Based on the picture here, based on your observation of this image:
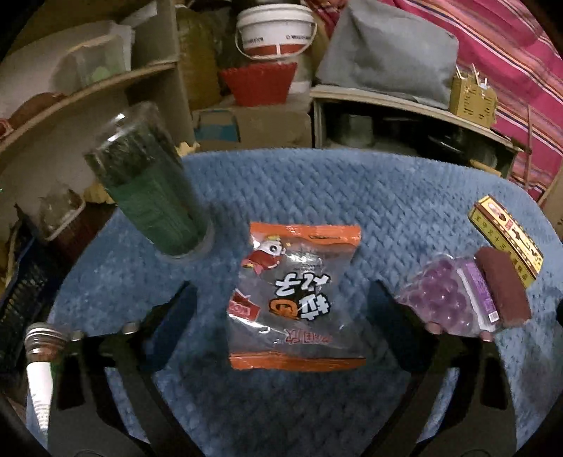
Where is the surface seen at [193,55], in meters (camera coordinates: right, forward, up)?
(-0.291, 0.510, 0.558)

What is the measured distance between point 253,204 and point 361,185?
11.7 cm

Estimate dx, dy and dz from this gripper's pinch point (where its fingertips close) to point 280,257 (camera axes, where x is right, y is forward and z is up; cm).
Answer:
(-0.1, 0.8, 1.3)

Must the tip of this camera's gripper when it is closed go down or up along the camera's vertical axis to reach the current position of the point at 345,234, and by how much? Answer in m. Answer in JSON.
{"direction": "up", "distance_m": 0.027}

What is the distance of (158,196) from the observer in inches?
4.72

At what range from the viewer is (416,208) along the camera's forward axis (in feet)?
0.640

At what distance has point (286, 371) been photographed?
0.107 m

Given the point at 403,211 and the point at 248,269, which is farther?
the point at 403,211

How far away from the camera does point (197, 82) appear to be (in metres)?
0.573

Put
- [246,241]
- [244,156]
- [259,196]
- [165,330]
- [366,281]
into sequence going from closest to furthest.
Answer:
[165,330] → [366,281] → [246,241] → [259,196] → [244,156]

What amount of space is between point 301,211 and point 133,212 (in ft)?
0.475

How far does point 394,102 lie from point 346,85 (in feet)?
0.787

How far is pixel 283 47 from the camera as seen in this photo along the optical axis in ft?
1.871

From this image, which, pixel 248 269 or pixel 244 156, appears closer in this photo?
pixel 248 269

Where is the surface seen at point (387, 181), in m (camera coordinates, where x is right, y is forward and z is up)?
(0.121, 0.224, 0.049)

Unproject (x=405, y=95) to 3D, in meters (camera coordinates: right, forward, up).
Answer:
(0.398, 0.520, 0.411)

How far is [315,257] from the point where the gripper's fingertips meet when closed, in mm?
28

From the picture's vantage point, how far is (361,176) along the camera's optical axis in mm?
232

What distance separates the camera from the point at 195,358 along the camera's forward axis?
113mm

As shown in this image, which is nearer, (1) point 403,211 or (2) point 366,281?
(2) point 366,281

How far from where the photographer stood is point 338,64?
0.604 m

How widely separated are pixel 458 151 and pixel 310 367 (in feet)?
2.482

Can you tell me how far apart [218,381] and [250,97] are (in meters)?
0.630

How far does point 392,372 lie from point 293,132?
515mm

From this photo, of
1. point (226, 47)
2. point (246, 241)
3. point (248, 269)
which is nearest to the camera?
point (248, 269)

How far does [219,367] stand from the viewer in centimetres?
11.0

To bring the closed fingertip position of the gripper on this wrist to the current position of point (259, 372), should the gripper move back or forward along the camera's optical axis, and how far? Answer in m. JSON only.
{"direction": "back", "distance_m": 0.023}
